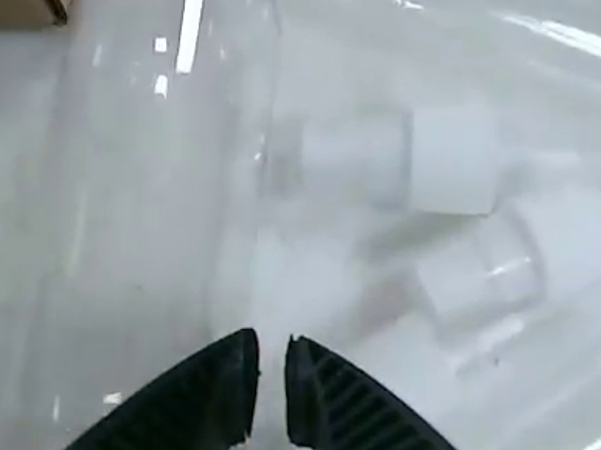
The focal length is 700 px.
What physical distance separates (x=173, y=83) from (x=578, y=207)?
0.10 meters

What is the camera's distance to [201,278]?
0.16m

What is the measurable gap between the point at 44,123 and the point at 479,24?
0.11 metres

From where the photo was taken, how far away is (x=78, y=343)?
15.7cm

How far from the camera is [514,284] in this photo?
16.0cm

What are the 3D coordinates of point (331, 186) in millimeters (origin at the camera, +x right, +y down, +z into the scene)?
(7, -9, 167)

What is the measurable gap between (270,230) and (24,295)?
58 millimetres

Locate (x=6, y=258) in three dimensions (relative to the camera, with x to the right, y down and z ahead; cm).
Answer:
(-6.8, 0.8, 16.2)

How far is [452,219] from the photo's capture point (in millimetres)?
164

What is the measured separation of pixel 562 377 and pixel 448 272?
3.5cm

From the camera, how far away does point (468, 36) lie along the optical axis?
0.18m

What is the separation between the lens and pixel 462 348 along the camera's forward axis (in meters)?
0.16

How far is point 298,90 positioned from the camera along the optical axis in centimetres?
17.4

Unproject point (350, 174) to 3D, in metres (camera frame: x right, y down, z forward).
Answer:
(0.012, -0.012, 0.167)

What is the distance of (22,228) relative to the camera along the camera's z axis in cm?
16.4

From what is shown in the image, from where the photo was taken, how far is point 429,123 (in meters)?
0.17

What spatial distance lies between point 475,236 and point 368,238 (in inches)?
0.98

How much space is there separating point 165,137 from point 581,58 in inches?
4.09
